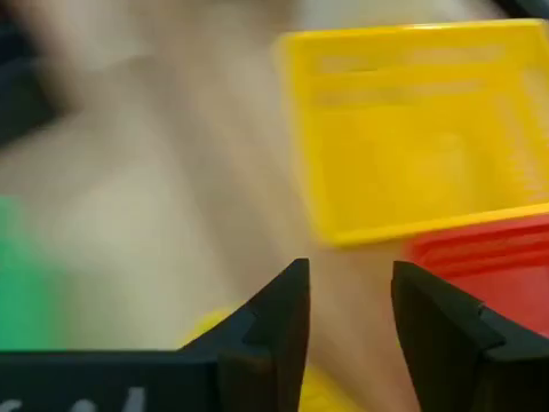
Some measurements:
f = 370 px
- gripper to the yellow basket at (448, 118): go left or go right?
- Looks like right.
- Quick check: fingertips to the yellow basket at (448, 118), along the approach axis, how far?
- I'd say 15.6 cm.
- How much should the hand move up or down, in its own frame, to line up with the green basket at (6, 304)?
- It's 5.1 cm down in the gripper's frame.
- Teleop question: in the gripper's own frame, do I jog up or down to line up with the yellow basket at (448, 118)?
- Move the gripper up.
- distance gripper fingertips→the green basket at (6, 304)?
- It's 17.9 cm.
